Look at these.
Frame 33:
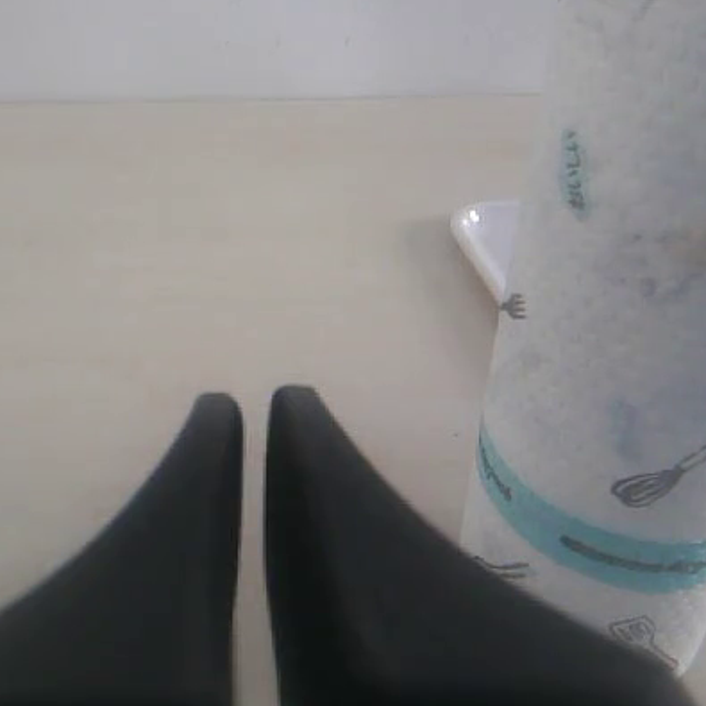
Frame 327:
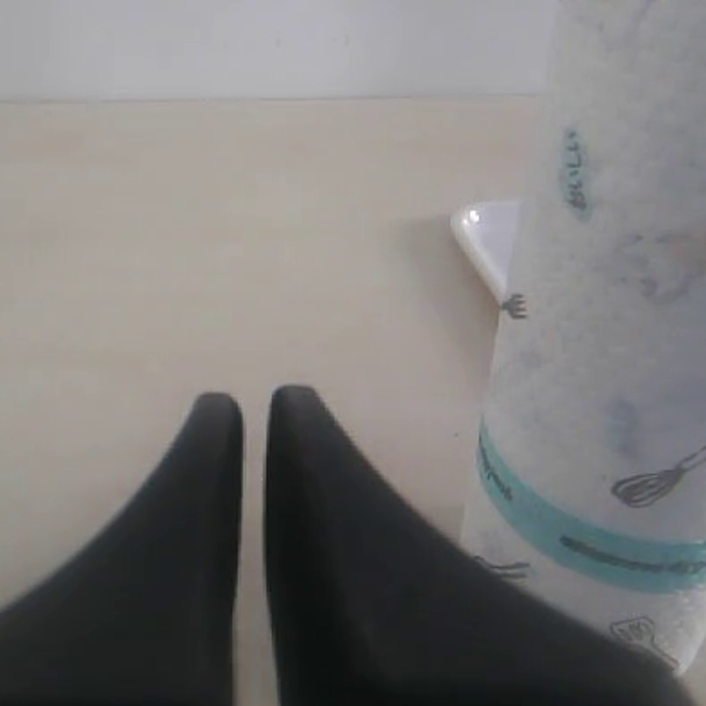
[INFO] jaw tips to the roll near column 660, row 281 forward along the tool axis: 8.2 cm
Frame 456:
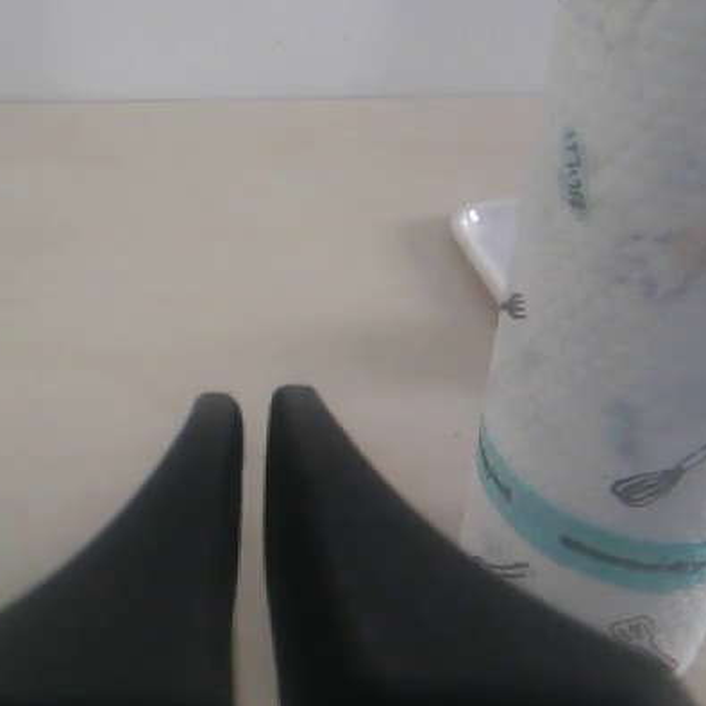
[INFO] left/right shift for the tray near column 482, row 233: Right 12.7 cm
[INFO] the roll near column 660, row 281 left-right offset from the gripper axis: Right 8.9 cm
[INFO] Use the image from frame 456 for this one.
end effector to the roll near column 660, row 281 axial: 8.2 cm
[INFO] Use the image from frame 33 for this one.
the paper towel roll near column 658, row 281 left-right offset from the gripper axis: Right 8.8 cm
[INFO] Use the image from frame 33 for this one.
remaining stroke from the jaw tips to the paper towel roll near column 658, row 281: 8.2 cm
